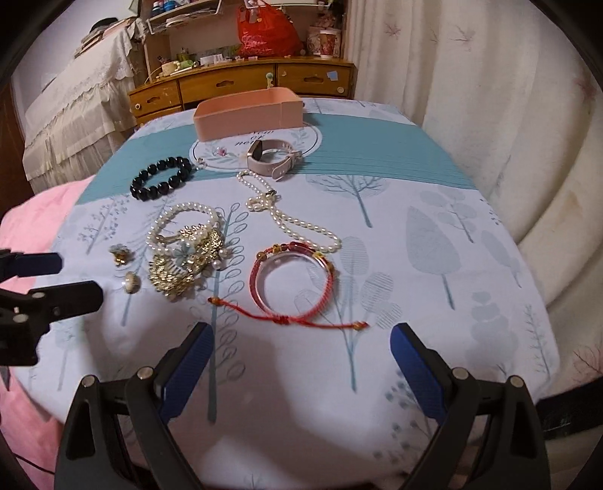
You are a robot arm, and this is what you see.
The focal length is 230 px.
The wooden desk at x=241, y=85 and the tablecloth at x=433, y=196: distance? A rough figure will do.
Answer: 104 centimeters
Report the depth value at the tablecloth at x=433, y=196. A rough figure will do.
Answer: 24 centimeters
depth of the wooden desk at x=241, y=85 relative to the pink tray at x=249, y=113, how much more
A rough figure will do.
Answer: 53 centimeters
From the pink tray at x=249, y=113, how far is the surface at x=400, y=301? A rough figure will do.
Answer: 33 centimeters
